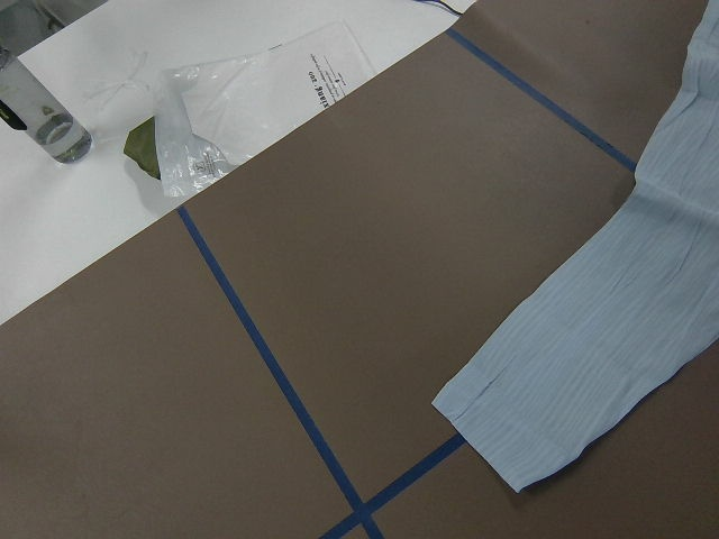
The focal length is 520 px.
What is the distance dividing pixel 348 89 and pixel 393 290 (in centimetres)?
40.6

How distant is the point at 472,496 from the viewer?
415 millimetres

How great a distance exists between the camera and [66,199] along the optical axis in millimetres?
812

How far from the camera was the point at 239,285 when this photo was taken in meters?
0.551

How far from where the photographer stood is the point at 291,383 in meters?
0.490

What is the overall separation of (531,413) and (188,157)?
562mm

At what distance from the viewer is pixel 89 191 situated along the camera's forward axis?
81.0cm

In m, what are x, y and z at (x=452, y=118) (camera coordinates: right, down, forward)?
(0.105, -0.175, 0.594)

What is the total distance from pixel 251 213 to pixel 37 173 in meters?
0.492

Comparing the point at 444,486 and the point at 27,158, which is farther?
the point at 27,158

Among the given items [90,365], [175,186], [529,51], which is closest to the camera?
[90,365]

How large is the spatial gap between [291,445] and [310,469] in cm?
2.8

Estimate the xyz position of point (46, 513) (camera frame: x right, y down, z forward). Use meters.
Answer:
(-0.290, 0.223, 0.481)

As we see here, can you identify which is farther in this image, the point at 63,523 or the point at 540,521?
the point at 63,523

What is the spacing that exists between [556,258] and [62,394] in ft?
1.677

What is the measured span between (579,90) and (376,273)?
306 millimetres

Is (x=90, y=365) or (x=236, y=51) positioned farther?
(x=236, y=51)

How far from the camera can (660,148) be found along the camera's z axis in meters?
0.521

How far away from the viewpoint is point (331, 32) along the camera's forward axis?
86.0 centimetres

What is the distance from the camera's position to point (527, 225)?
0.514 meters

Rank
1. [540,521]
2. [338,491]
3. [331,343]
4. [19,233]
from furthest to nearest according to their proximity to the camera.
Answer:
[19,233], [331,343], [338,491], [540,521]

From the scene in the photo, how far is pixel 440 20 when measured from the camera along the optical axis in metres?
0.822

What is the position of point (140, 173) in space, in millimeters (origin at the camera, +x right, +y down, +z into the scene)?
(-338, -153, 806)
